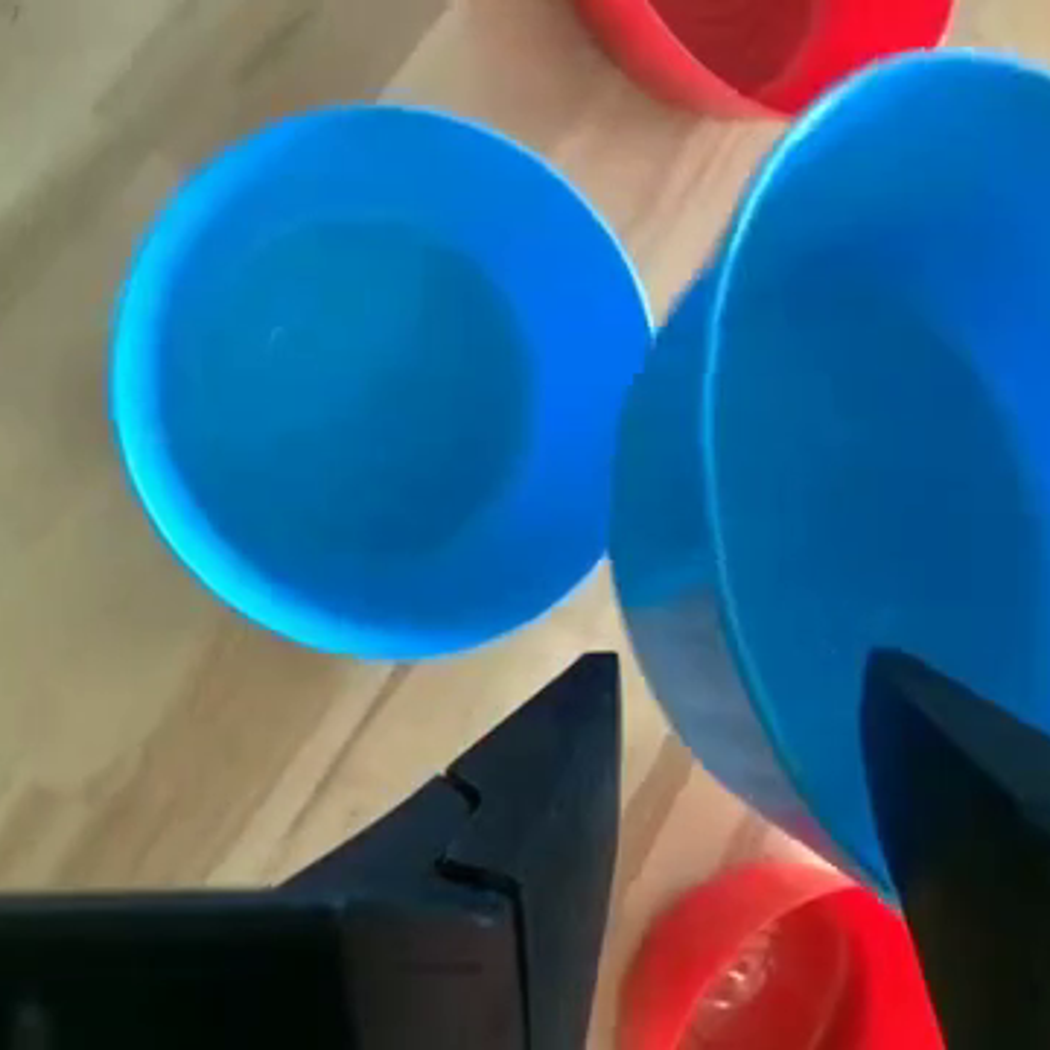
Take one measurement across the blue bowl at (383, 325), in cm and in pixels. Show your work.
Physical span ≈ 11.7 cm
Opposite edges: (313, 647), (431, 111)
Span in the image = √((431 − 313)² + (647 − 111)²) = 549 px
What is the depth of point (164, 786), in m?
0.236
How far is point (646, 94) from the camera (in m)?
0.276
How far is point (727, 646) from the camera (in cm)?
10.2
